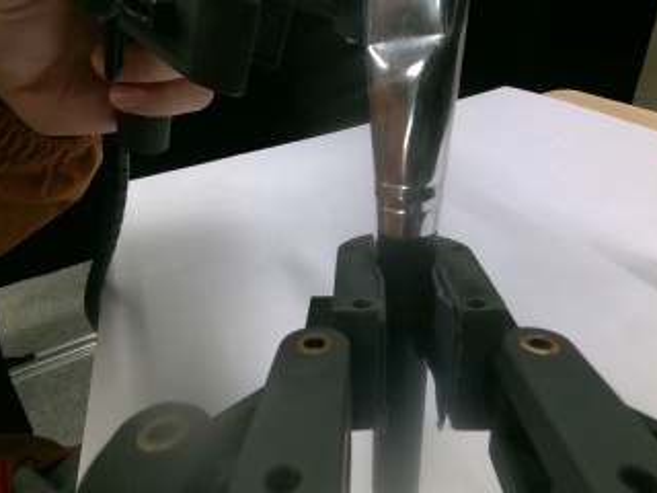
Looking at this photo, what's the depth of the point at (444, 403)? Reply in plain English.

Somewhere near 8 cm.

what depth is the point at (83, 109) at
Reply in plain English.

Around 23 cm.

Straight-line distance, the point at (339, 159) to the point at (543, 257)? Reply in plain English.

Around 24 cm, point to point.

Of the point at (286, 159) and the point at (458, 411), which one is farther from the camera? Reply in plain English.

The farther one is the point at (286, 159).

